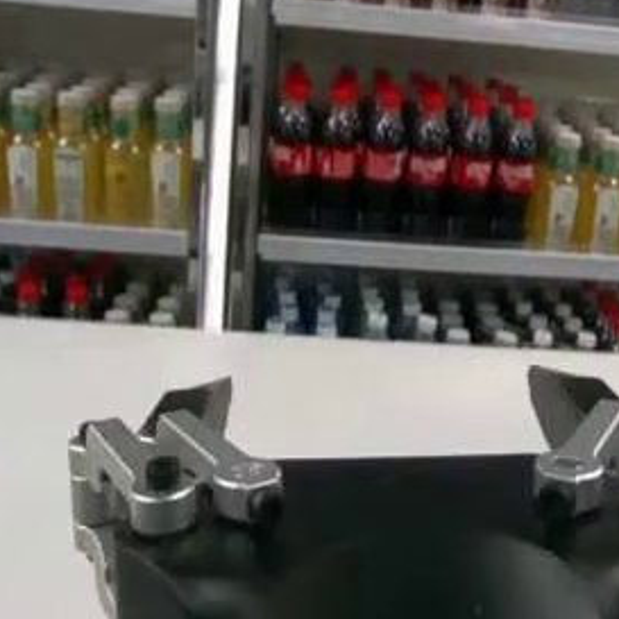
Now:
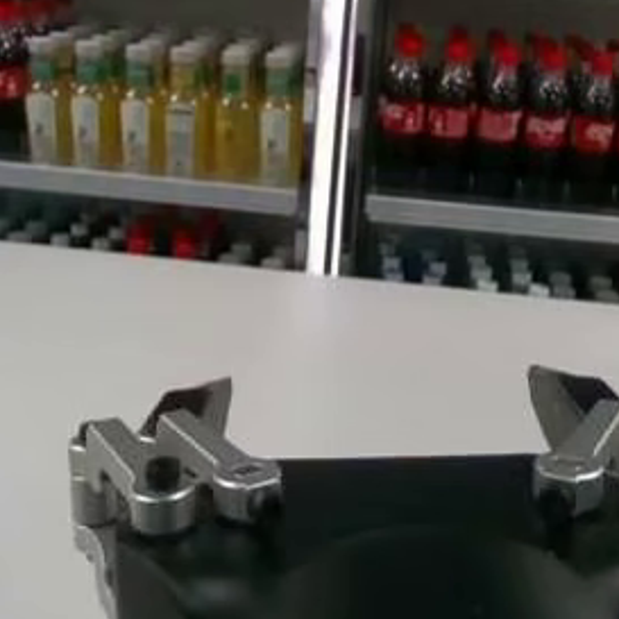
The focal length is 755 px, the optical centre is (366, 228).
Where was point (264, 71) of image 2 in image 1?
[154, 115]
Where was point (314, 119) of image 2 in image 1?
[203, 161]
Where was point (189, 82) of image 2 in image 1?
[78, 127]
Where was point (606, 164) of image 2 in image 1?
[486, 199]
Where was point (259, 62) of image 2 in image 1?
[149, 106]
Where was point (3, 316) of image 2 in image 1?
out of view
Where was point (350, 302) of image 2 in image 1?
[230, 354]
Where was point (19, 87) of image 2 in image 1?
out of view
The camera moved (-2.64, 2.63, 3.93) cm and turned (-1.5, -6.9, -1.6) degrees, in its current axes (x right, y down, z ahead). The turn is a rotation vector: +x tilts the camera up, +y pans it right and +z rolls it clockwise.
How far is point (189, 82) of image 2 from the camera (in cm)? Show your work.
Same point in image 1: (78, 127)
Lens distortion: small
With the camera's turn undone = (78, 127) rotated by (1.5, 6.9, 1.6) degrees = (180, 104)
Disparity in y = 104 - 82 = 22 px
Pixels from centre = 104 - 228 = -124 px
Depth = (focal length × move down - pixels from centre × move ahead) / disparity = (755 × 2.63 - (-124) × 3.93) / 22 = (1985.65 - (-487.32)) / 22 = 2472.97 / 22 = 112.4 cm
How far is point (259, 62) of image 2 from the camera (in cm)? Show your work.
Same point in image 1: (149, 106)
Lens distortion: small
With the camera's turn undone = (149, 106) rotated by (1.5, 6.9, 1.6) degrees = (247, 84)
Disparity in y = 84 - 62 = 22 px
Pixels from centre = 84 - 228 = -144 px
Depth = (focal length × move down - pixels from centre × move ahead) / disparity = (755 × 2.63 - (-144) × 3.93) / 22 = (1985.65 - (-565.92)) / 22 = 2551.57 / 22 = 116.0 cm
